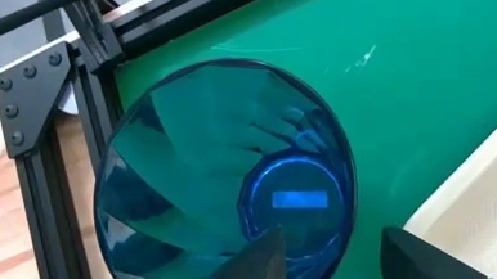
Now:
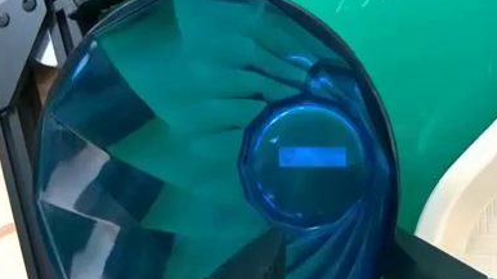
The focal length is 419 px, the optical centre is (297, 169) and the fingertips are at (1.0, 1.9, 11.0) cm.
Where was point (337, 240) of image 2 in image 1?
[313, 270]
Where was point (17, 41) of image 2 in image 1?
[43, 92]
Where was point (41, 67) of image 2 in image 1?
[62, 114]
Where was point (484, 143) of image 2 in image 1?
[455, 180]
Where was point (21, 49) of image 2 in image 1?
[46, 99]
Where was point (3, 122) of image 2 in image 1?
[26, 162]
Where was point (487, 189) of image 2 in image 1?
[456, 219]
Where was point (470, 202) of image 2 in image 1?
[444, 228]
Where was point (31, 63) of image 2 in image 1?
[54, 111]
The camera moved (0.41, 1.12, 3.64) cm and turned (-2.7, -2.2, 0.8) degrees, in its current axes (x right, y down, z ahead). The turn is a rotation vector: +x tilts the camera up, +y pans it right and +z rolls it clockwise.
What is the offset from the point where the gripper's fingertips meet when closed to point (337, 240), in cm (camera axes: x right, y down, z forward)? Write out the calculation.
In image 1: (313, 270)
Lens distortion: small
With the camera's turn undone = (313, 270) rotated by (2.7, 2.2, -0.8) degrees = (330, 249)
Disparity in y = 249 - 240 = 9 px, too small to triangulate
Estimated depth: about 11.1 cm
Right of the camera = (x - centre x) * depth / focal length = (337 - 297) * 11.1 / 419 = 1.1 cm
Down from the camera = (y - centre y) * depth / focal length = (240 - 169) * 11.1 / 419 = 1.9 cm
From the fingertips = (right, down, depth) - fingertips = (1.1, 1.9, 11.1) - (1.0, 1.9, 11.0) = (0.1, 0.0, 0.1) cm
Between the fingers? yes
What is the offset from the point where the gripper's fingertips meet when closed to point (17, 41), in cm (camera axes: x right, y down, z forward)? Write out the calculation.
In image 1: (43, 92)
Lens distortion: small
With the camera's turn undone = (43, 92) rotated by (2.7, 2.2, -0.8) degrees = (61, 77)
Disparity in x = 61 - 17 = 44 px
Pixels from centre = 61 - 297 = -236 px
Depth = (focal length * move right - pixels from centre * move ahead) / disparity = (419 * 0.41 - (-236) * 3.64) / 44 = (171.79 - (-859.04)) / 44 = 1030.83 / 44 = 23.4 cm
Right of the camera: about -15.9 cm
Down from the camera: about -7.3 cm
From the fingertips = (right, down, depth) - fingertips = (-15.9, -7.3, 23.4) - (1.0, 1.9, 11.0) = (-16.9, -9.2, 12.4) cm
Between the fingers? no
